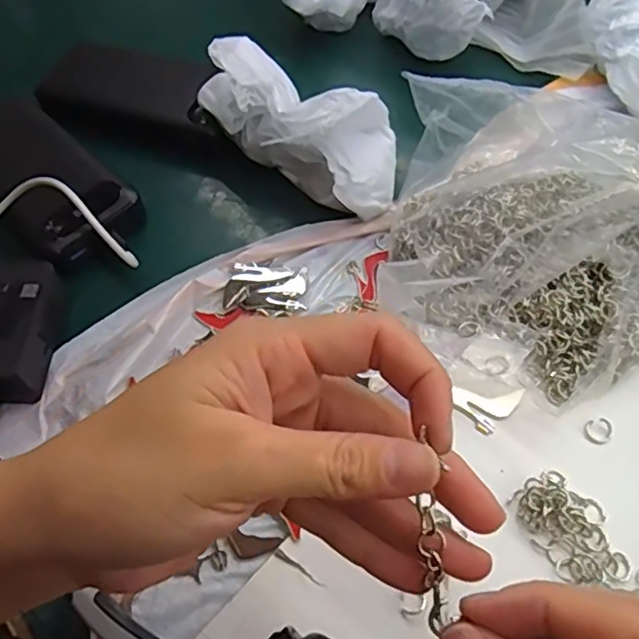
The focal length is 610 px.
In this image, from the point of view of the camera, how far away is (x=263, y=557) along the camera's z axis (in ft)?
0.973

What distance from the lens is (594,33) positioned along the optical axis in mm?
433

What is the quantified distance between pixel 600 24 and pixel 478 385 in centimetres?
28.9

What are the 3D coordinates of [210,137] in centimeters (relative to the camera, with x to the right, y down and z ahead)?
(-7.6, -12.7, 42.7)

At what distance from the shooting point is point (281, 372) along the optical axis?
0.178m

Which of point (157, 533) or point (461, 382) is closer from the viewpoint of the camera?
point (157, 533)

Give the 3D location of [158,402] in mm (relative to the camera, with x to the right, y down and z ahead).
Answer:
(-44, 23, 167)

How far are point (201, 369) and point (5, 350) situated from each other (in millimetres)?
215

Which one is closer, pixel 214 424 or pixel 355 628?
pixel 214 424

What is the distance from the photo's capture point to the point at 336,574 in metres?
0.291

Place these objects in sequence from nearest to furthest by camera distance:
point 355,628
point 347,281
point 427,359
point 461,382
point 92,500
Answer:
point 92,500
point 427,359
point 355,628
point 461,382
point 347,281

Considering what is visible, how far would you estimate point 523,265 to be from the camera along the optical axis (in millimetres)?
350

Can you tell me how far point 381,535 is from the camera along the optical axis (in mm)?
193

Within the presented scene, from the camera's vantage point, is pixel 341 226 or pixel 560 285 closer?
pixel 560 285

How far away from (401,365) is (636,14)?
1.276 ft

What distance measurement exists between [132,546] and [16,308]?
23.3 cm

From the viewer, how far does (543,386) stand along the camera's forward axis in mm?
331

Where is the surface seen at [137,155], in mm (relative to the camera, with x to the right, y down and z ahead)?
(-130, -117, 439)

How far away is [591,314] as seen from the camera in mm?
340

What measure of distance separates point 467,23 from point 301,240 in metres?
0.203

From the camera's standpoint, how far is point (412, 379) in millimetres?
179

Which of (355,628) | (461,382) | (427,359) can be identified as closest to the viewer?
(427,359)

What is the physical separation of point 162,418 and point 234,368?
2.4cm
